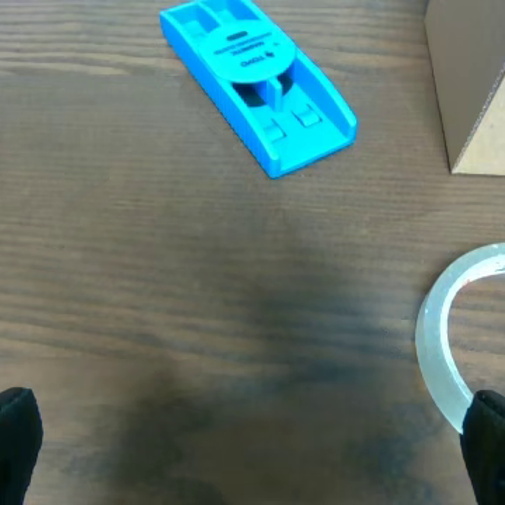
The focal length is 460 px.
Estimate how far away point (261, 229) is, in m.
0.219
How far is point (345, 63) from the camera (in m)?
0.278
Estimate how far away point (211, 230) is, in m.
0.219
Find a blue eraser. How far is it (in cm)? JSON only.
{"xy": [279, 103], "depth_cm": 24.3}
